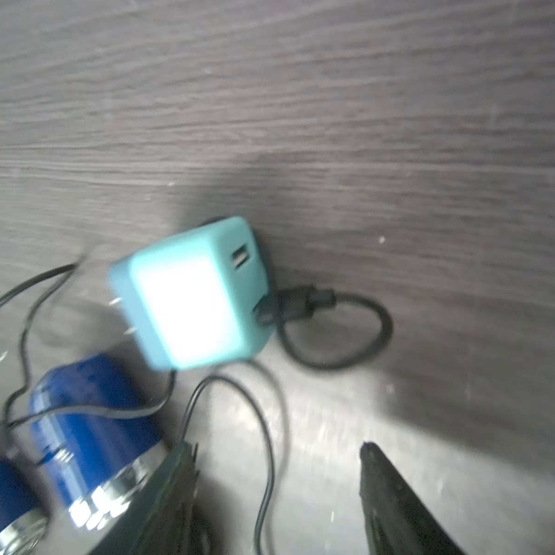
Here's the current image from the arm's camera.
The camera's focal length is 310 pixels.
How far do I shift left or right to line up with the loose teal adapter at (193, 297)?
Left: 0.029 m.
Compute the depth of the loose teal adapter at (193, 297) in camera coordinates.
0.095 m.
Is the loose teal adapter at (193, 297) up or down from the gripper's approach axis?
Up.
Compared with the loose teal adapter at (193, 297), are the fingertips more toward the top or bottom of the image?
Bottom.
